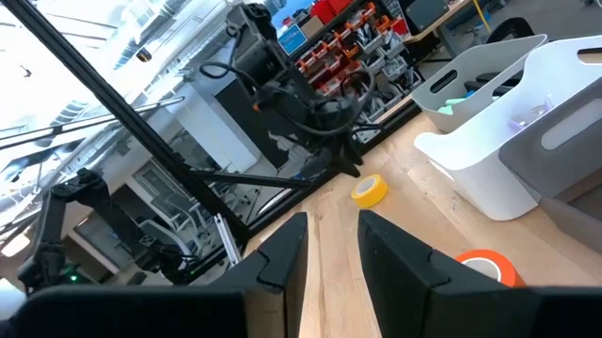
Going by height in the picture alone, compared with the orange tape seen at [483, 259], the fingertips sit higher.
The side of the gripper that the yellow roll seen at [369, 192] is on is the right.
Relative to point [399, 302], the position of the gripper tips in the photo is higher.
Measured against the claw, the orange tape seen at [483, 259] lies right.
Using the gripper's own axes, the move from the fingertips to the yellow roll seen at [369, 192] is 9.9cm right, 15.4cm down and 35.9cm forward.
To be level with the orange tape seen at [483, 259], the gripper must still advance 11.7cm.
